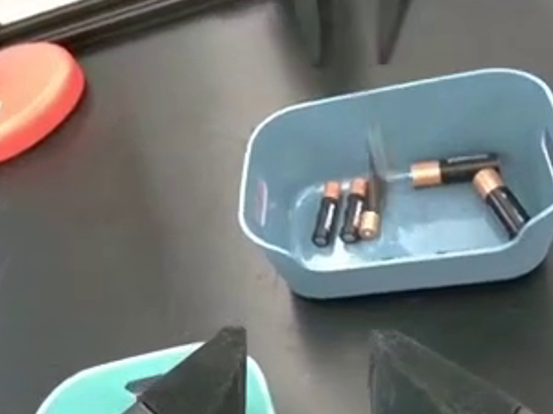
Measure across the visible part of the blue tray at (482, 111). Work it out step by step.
Actual size ≈ 10.7 cm
Opposite edges: (397, 85), (419, 288)
Size in the image = √((419 - 397)² + (288 - 85)²) = 204 px
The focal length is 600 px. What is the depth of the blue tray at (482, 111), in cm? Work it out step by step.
Distance from the camera = focal length × actual size / size in the image = 600 × 10.7 / 204 = 31.5 cm
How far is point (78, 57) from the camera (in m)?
0.60
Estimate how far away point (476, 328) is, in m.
0.29
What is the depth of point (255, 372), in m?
0.25
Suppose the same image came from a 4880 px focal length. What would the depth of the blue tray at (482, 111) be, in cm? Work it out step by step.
Distance from the camera = focal length × actual size / size in the image = 4880 × 10.7 / 204 = 256.0 cm
